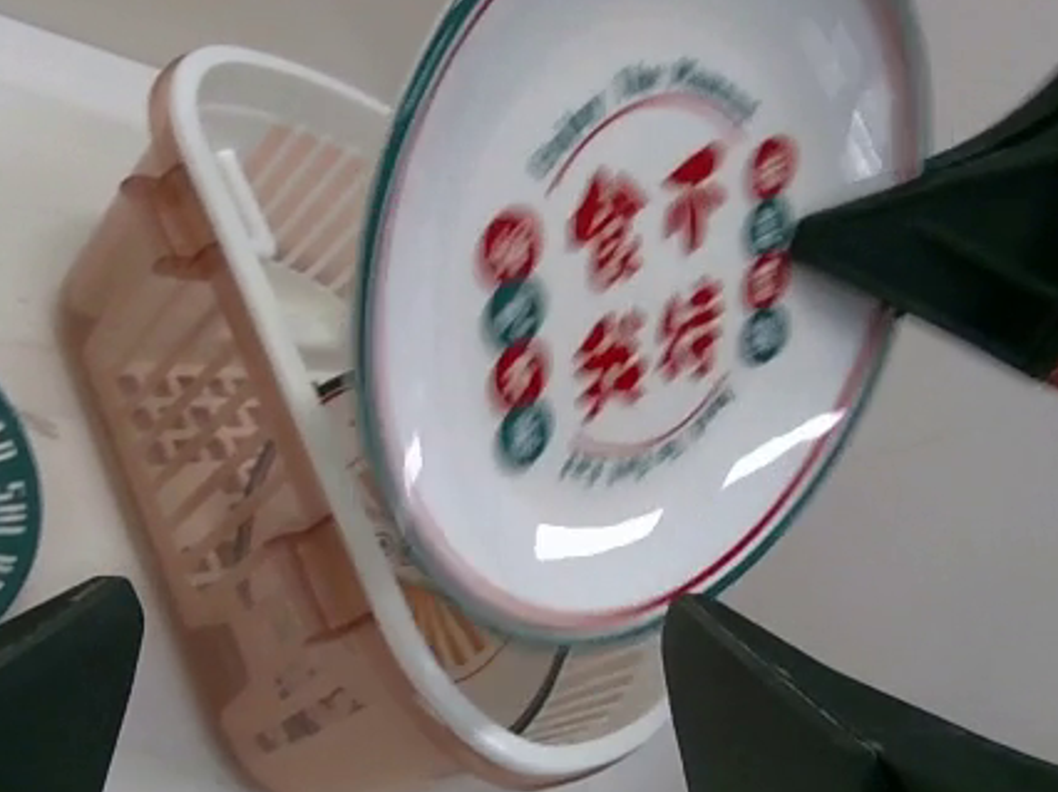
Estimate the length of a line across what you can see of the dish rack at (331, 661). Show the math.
Real size: about 33.2 cm
Edges: (149, 124), (480, 776)
Size in the image = sqrt((480 - 149)^2 + (776 - 124)^2) = 731 px
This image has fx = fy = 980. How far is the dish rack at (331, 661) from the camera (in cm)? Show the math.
Depth = focal length * real size / size in the image = 980 * 33.2 / 731 = 44.5 cm
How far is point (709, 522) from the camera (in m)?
0.300
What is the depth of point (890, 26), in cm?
26.5
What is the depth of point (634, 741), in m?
0.467
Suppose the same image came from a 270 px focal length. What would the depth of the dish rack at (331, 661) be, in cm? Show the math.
Depth = focal length * real size / size in the image = 270 * 33.2 / 731 = 12.3 cm
